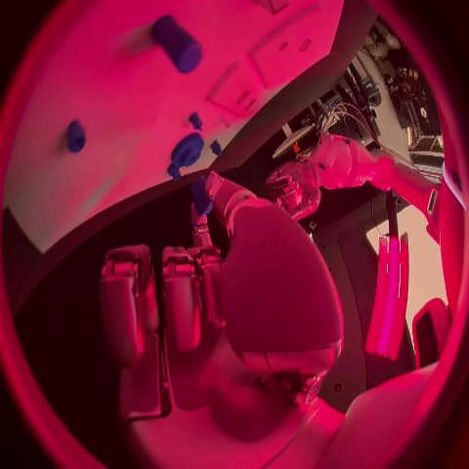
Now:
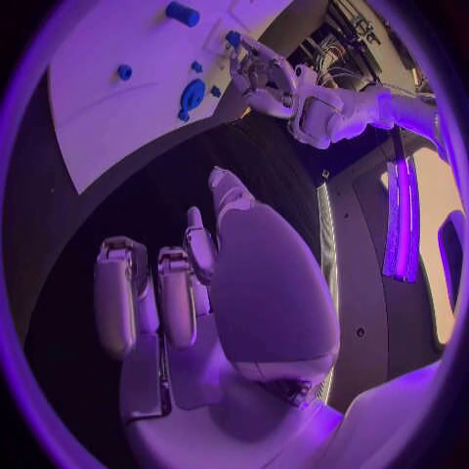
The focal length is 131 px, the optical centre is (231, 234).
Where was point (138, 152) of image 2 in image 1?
[116, 205]
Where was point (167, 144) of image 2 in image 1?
[153, 194]
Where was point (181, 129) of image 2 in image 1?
[171, 180]
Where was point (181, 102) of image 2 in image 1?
[172, 157]
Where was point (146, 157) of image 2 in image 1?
[126, 209]
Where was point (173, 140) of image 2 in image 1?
[161, 190]
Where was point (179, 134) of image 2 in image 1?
[168, 184]
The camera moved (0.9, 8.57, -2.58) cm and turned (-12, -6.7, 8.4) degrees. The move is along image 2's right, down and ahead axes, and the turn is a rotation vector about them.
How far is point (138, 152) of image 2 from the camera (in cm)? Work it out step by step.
Same point in image 1: (116, 205)
Lens distortion: too large to triangulate
Depth ≈ 21.0 cm
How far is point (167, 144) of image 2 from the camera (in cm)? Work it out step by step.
Same point in image 1: (153, 194)
Lens distortion: too large to triangulate
Depth ≈ 28.8 cm
